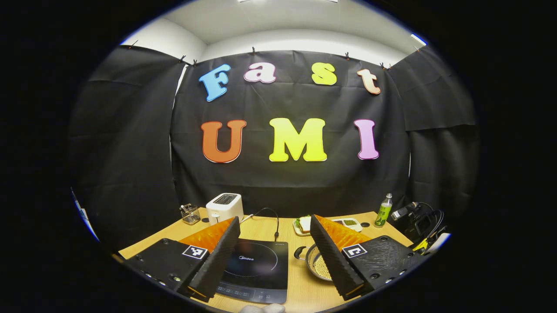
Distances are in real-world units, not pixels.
From the spot at column 336, row 174 to the spot at column 300, row 130 it is 356 millimeters.
The camera sees the spot at column 349, row 174 at a depth of 748 millimeters.
In this image, the depth of the spot at column 244, row 59 is roughly 743 millimeters.
